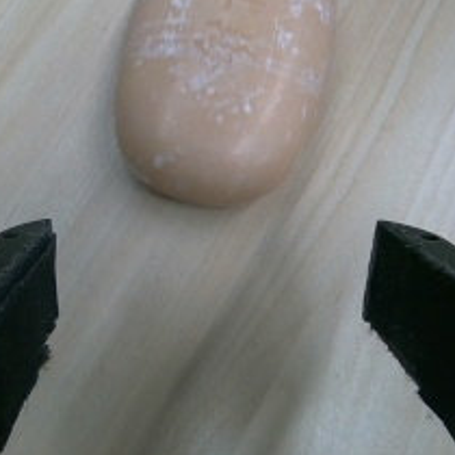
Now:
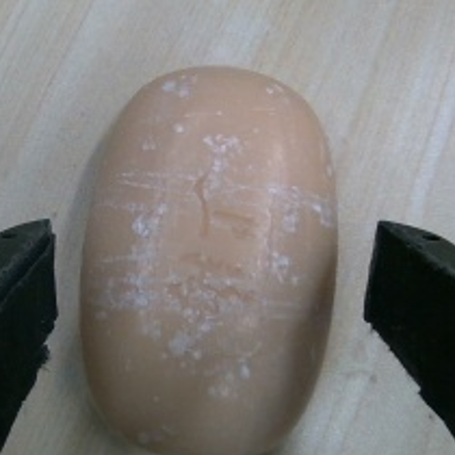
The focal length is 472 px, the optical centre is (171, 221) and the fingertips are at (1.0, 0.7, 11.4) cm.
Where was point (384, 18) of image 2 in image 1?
out of view
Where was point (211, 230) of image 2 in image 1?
[232, 6]
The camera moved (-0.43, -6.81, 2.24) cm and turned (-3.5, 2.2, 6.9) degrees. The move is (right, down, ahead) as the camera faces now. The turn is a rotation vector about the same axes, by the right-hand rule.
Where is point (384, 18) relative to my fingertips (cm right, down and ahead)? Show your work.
Same point in image 1: out of view, so can't triangulate
Depth by eye: about 13.8 cm
Right of the camera = (x - centre x) * depth / focal length = (384 - 171) * 13.8 / 472 = 6.2 cm
Down from the camera = (y - centre y) * depth / focal length = (18 - 221) * 13.8 / 472 = -5.9 cm
Offset = (right, down, depth) - fingertips = (6.2, -5.9, 13.8) - (1.0, 0.7, 11.4) = (5.2, -6.6, 2.4) cm
Between the fingers? no
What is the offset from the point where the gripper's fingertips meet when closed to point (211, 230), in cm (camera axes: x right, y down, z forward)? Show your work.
Same point in image 1: (232, 6)
Lens distortion: small
Without the rotation = (232, 6) rotated by (3.5, -2.2, -6.9) degrees = (187, -34)
Disparity in y = -34 - 230 = -264 px
Pixels from centre = -34 - 221 = -255 px
Depth = (focal length * move down - pixels from centre * move ahead) / disparity = (472 * (-6.81) - (-255) * 2.24) / (-264) = (-3214.32 - (-571.2)) / (-264) = -2643.12 / (-264) = 10.0 cm
Right of the camera = (x - centre x) * depth / focal length = (211 - 171) * 10.0 / 472 = 0.8 cm
Down from the camera = (y - centre y) * depth / focal length = (230 - 221) * 10.0 / 472 = 0.2 cm
Offset = (right, down, depth) - fingertips = (0.8, 0.2, 10.0) - (1.0, 0.7, 11.4) = (-0.2, -0.5, -1.4) cm
Between the fingers? yes
